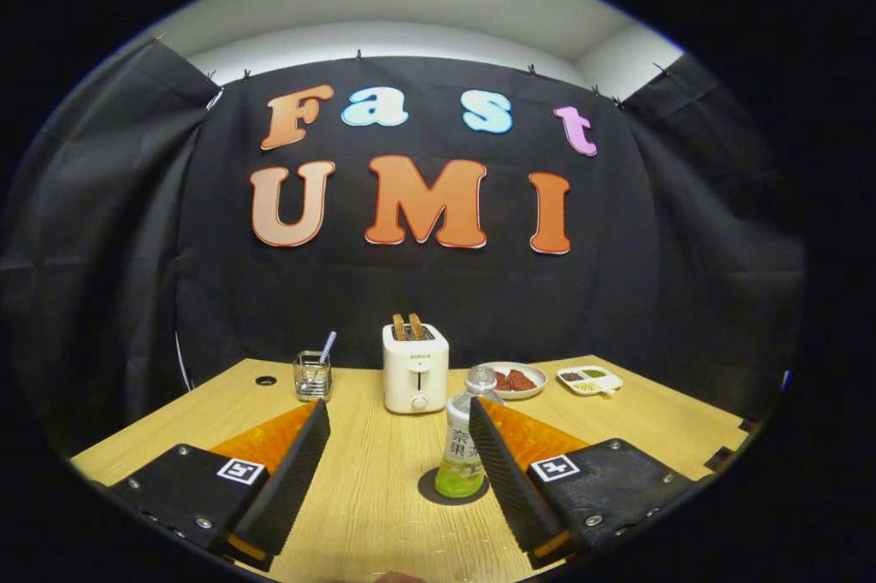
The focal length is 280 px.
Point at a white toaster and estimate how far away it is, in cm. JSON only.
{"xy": [417, 357], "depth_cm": 46.6}
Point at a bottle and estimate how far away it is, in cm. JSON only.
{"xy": [458, 479], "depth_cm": 21.0}
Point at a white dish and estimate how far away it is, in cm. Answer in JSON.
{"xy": [542, 380], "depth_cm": 50.6}
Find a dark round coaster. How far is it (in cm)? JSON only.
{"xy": [424, 485], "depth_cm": 24.3}
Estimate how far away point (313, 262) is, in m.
0.75
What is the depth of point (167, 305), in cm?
64.9
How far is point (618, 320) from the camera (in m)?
0.79
